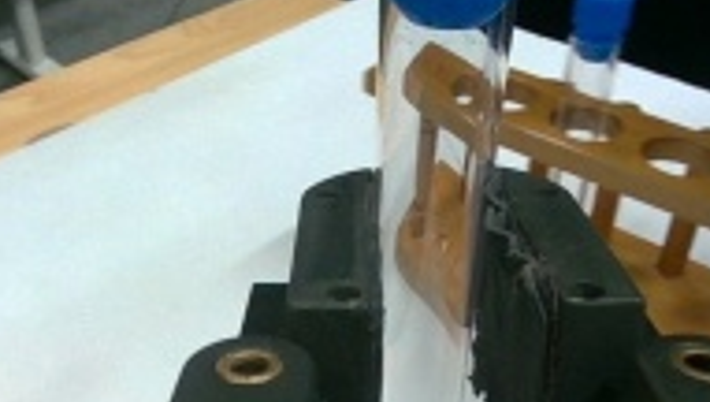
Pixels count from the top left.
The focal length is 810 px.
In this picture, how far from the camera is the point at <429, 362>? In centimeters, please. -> 9.2cm.
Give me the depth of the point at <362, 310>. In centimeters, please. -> 7.8cm.
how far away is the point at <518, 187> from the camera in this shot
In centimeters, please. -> 9.8cm.
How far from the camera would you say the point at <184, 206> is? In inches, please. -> 14.2in.
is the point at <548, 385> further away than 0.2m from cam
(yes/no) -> No.
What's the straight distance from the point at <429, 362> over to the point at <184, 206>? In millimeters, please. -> 282mm.
